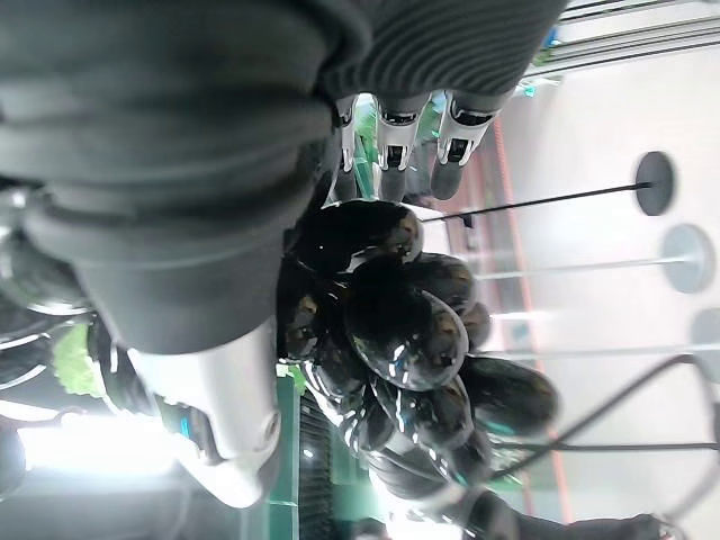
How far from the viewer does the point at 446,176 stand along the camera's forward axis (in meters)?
0.169

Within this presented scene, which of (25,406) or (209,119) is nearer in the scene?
(209,119)

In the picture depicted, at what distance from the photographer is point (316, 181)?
0.334ft

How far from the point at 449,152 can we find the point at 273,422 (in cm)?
13.0

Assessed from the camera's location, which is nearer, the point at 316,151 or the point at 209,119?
the point at 209,119

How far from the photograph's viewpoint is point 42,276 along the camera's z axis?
0.104 m

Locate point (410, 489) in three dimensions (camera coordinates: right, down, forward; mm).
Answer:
(38, 115, 203)

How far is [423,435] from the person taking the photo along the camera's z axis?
0.336 ft

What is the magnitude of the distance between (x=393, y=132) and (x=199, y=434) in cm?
14.0

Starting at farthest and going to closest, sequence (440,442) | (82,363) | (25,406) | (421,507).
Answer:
(25,406)
(421,507)
(82,363)
(440,442)

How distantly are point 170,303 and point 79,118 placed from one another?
31mm

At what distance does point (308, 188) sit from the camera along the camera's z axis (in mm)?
68

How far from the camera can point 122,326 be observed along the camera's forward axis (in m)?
0.068

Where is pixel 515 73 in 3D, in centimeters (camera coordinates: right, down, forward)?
(4.3, -5.4, 8.8)

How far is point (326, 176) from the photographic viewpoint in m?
0.118

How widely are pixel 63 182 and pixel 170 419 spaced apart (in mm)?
52

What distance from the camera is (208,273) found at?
6.2 cm

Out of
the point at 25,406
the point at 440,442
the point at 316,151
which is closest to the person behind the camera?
the point at 316,151

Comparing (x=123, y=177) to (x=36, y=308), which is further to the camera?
(x=36, y=308)

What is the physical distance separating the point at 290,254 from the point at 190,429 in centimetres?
5.4

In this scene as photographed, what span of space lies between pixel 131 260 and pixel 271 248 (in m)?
0.023

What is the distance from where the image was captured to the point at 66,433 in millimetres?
288

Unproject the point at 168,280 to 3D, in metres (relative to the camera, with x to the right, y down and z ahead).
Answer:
(-0.030, -0.001, 0.061)
